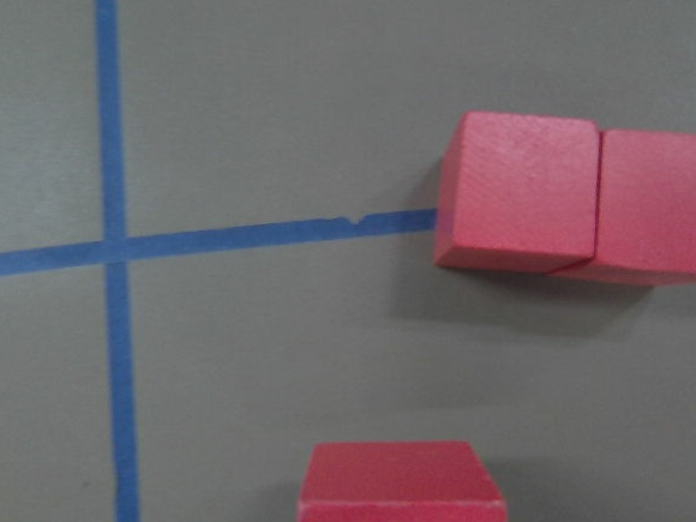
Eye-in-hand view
Please determine how far apart the point at <305, 511> and the point at <43, 501> are. Report lengths in millimeters. Tell me briefly.
=> Around 159 mm, point to point.
Which object has the greater depth, the point at <323, 221> or the point at <341, 447>? Tell me briefly.
=> The point at <323, 221> is further.
Give me the range from the camera to the point at <43, 501>. Report lengths in millimeters. Tell me briefly.
=> It's 239 mm away.
